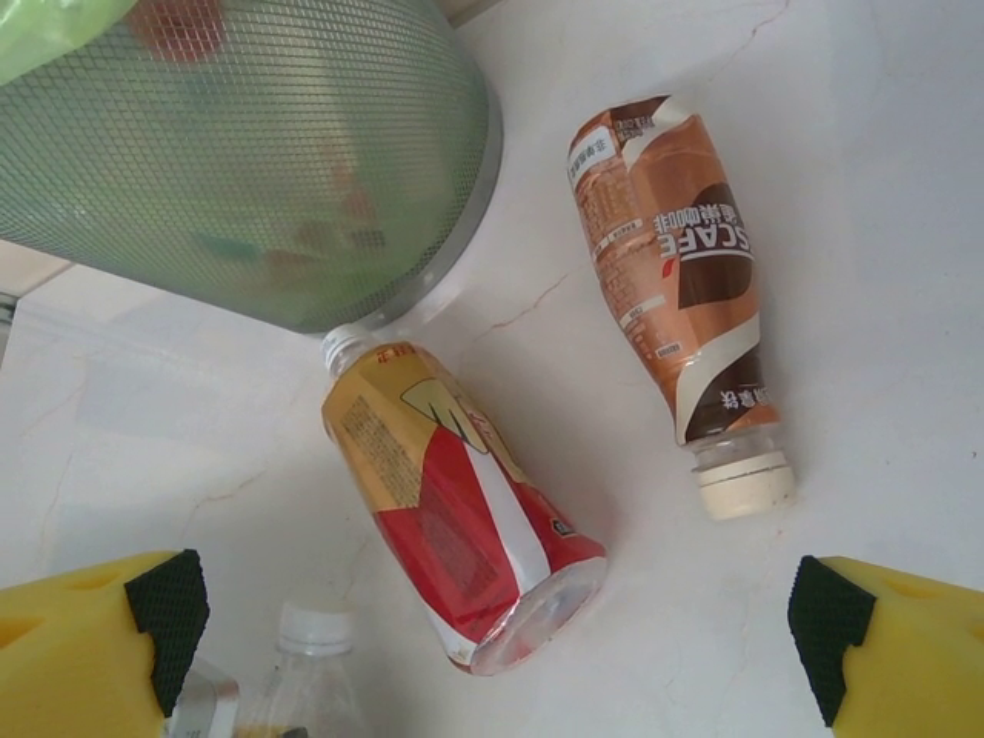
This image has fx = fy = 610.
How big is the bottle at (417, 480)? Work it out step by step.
Real span ≈ 14.6 cm
Opposite edges: (330, 382), (554, 634)
Span in pixels = √((554 − 330)² + (634 − 382)²) = 337 px
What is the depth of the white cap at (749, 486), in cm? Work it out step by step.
Real span ≈ 3.1 cm
Opposite edges: (703, 498), (793, 475)
Span in pixels = √((793 − 703)² + (498 − 475)²) = 93 px
Distance = focal length × real span ÷ span in pixels = 610 × 3.1 ÷ 93 = 20.3 cm
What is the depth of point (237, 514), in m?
0.389
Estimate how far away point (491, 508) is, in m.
0.217
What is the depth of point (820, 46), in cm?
26.6
